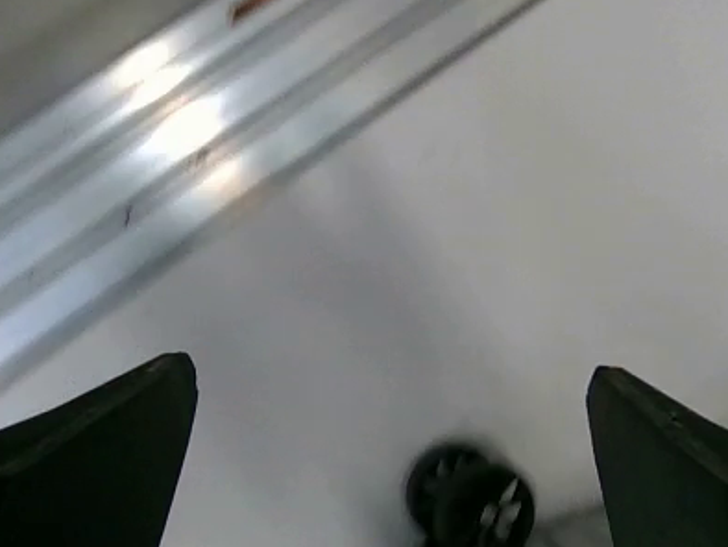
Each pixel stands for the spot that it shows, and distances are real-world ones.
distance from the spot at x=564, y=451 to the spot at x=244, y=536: 0.178 m
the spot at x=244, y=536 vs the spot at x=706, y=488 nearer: the spot at x=706, y=488
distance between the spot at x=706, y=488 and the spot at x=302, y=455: 0.304 m
